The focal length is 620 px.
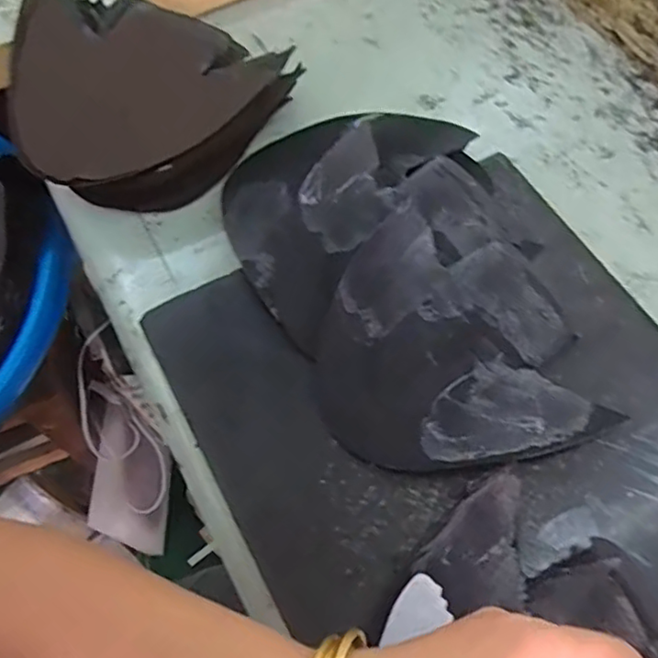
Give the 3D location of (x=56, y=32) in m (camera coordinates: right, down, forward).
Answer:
(-0.209, -0.226, 0.486)

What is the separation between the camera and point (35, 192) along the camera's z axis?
58.1 cm

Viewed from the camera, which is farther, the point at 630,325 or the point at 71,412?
the point at 71,412

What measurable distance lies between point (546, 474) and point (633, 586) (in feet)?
0.237

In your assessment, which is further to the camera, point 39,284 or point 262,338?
point 39,284

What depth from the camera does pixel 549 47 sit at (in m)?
0.585

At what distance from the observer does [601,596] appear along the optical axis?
31.9 centimetres

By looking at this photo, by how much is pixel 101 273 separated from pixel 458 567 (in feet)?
1.069

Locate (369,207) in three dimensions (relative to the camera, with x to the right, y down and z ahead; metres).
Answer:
(0.028, -0.084, 0.437)

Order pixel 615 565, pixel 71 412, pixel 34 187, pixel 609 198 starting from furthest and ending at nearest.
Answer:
pixel 71 412 → pixel 34 187 → pixel 609 198 → pixel 615 565

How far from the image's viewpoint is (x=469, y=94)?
55.3 cm

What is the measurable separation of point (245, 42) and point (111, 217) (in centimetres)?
21.1

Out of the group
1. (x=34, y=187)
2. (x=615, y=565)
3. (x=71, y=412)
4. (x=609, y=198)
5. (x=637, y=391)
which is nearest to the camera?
(x=615, y=565)

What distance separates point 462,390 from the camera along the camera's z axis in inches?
14.96

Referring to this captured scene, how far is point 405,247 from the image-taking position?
41.6 centimetres

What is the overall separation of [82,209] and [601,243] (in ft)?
1.319

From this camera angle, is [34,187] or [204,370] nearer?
[204,370]

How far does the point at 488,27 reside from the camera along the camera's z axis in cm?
59.6

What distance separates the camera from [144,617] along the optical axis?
9.44 inches

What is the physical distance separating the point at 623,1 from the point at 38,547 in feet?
2.081

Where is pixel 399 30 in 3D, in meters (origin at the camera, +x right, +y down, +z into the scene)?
(0.066, -0.280, 0.595)

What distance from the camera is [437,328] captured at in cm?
40.0

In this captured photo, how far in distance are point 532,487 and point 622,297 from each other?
154 mm
